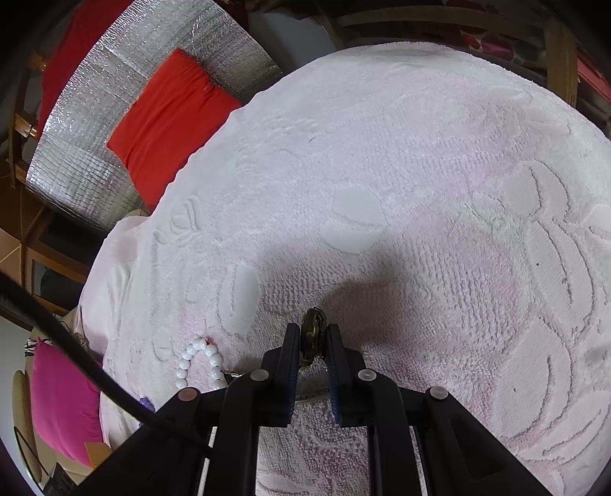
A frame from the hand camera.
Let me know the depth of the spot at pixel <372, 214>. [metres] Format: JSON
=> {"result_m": 0.135}
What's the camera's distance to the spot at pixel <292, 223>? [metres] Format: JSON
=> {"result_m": 0.167}
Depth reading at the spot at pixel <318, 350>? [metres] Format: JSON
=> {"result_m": 0.116}
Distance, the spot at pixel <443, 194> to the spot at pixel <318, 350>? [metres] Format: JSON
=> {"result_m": 0.111}
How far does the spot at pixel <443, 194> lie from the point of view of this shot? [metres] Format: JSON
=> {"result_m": 0.114}
